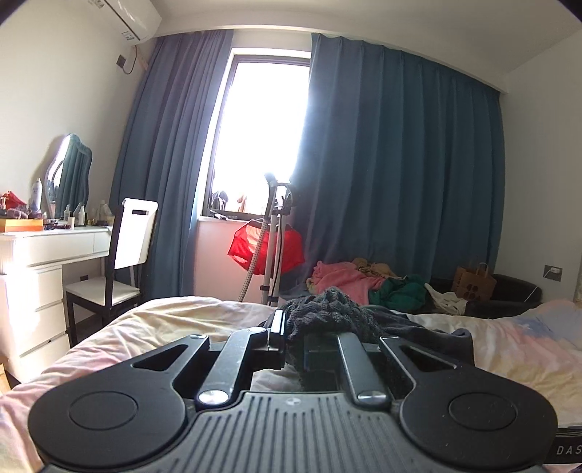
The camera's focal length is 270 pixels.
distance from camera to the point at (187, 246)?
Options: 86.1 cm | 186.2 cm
186.2 cm
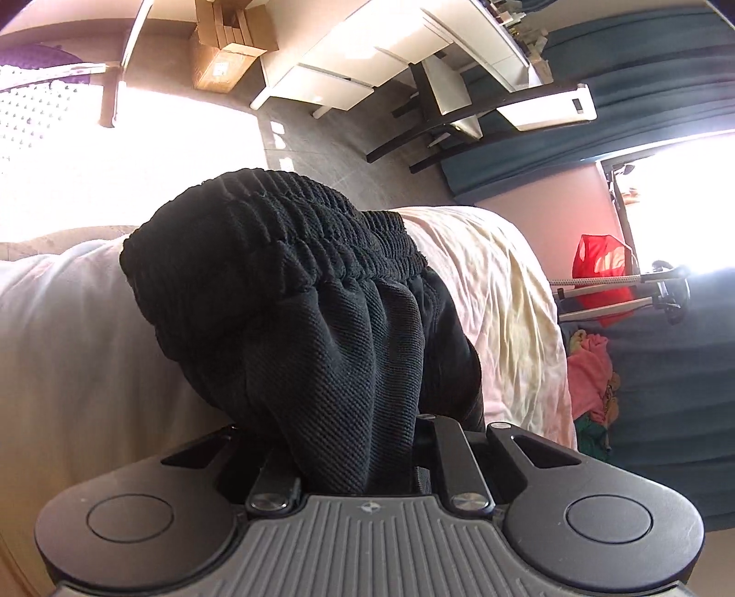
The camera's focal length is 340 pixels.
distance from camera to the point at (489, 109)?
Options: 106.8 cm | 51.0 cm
106.8 cm
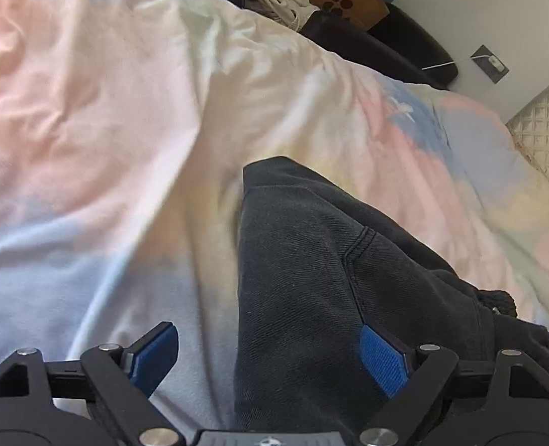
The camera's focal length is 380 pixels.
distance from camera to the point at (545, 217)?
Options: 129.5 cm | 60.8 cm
60.8 cm
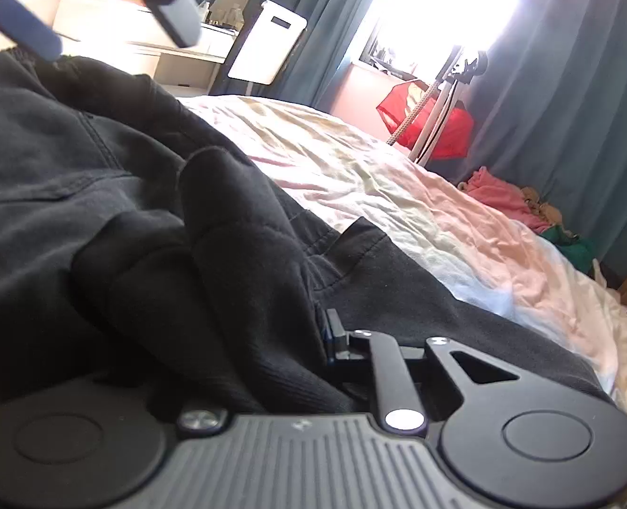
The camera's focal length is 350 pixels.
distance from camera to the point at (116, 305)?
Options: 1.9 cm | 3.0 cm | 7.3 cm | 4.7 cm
7.3 cm
